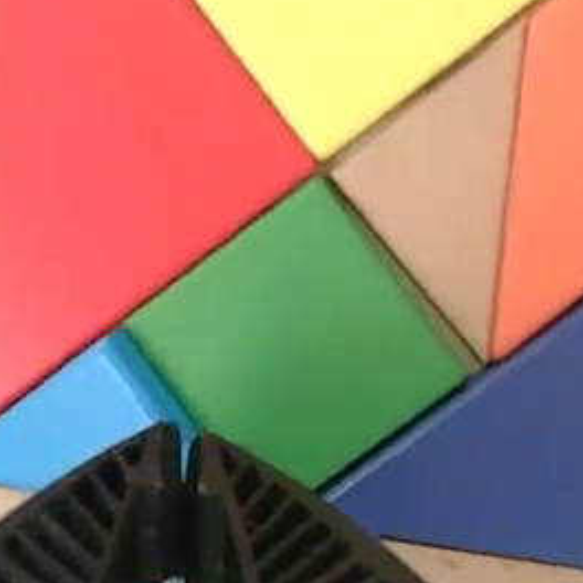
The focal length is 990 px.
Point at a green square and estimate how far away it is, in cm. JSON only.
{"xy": [294, 327], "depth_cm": 15.2}
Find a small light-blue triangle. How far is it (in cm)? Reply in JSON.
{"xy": [73, 422], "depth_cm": 15.5}
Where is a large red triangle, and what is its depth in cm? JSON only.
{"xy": [96, 171], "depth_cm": 15.4}
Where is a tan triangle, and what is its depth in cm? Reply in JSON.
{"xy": [438, 195], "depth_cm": 15.1}
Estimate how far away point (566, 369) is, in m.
0.151
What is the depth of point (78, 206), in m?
0.154
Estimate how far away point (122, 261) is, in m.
0.154
